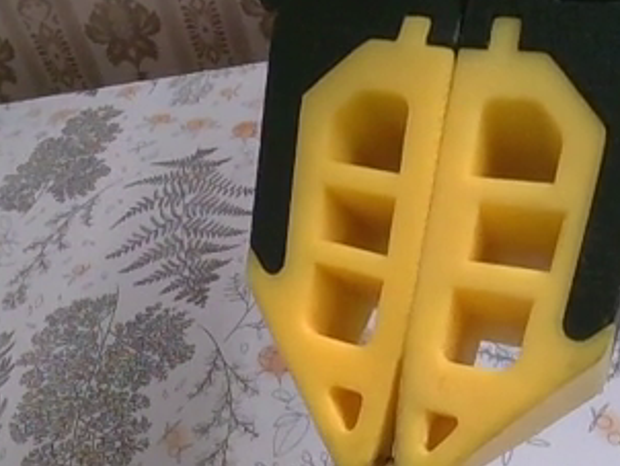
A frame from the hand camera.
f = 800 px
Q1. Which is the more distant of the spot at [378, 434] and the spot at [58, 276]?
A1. The spot at [58, 276]

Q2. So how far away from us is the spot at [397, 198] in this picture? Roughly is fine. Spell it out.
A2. One hundred ten millimetres

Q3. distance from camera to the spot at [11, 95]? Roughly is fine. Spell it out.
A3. Seven hundred sixty-one millimetres

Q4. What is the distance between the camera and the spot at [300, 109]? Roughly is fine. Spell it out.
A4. One hundred sixteen millimetres

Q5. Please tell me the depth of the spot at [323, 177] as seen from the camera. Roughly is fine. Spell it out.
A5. One hundred fifteen millimetres

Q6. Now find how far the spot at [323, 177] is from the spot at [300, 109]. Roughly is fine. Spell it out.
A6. Ten millimetres

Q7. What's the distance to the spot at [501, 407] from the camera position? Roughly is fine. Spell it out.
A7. One hundred six millimetres

